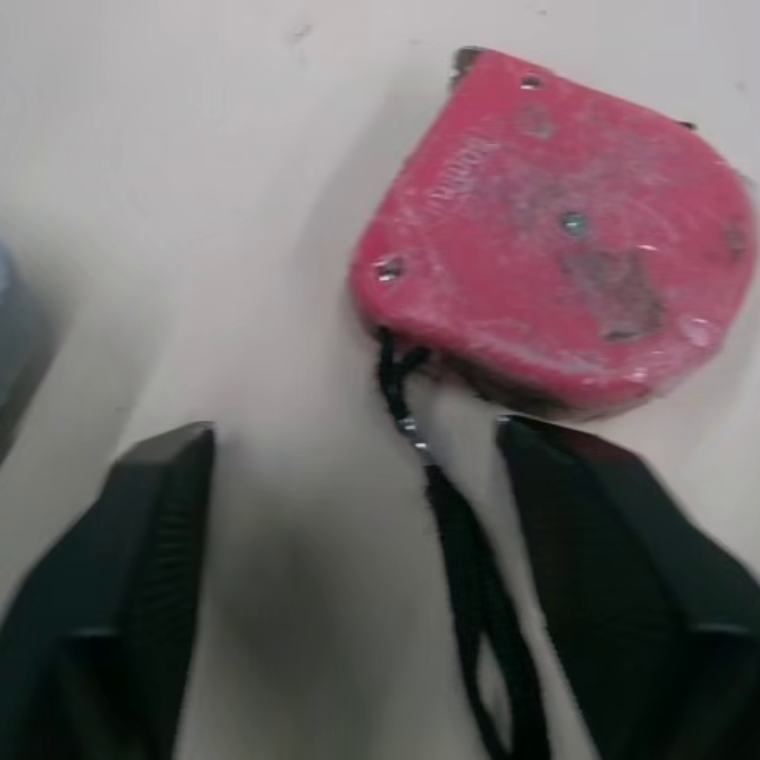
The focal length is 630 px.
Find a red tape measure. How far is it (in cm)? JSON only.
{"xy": [561, 238], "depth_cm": 9.7}
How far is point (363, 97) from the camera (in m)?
0.13
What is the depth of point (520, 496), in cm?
9.4
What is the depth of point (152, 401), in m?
0.11
